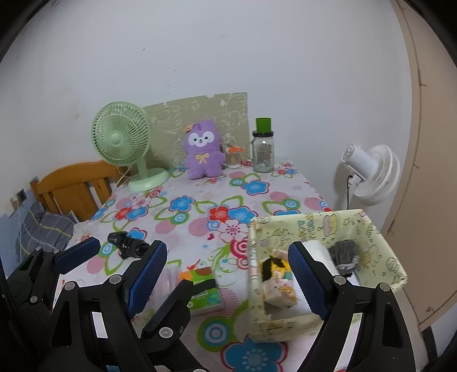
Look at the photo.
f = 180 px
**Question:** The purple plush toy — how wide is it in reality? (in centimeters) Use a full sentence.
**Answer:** The true width of the purple plush toy is 12.4cm.

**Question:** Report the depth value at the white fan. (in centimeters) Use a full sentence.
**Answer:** The depth at the white fan is 53.1cm.

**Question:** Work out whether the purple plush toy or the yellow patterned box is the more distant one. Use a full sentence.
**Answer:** Of the pair the purple plush toy and the yellow patterned box, the one farther out is the purple plush toy.

